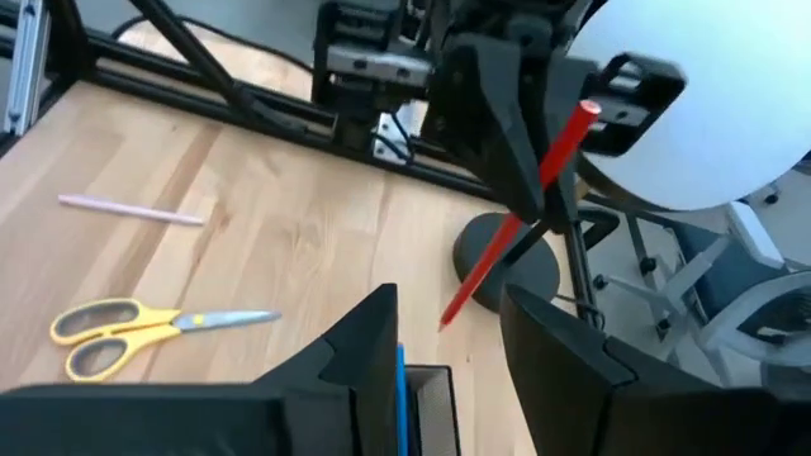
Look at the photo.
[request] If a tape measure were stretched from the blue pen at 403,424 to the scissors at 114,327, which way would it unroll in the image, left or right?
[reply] Left.
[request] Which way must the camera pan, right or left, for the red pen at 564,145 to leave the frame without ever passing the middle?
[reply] Left.
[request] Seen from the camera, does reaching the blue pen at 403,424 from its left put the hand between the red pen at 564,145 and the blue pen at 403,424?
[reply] No.
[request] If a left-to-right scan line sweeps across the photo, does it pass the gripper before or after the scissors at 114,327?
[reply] After.
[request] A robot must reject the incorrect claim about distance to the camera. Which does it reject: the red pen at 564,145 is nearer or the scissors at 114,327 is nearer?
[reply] The scissors is nearer.
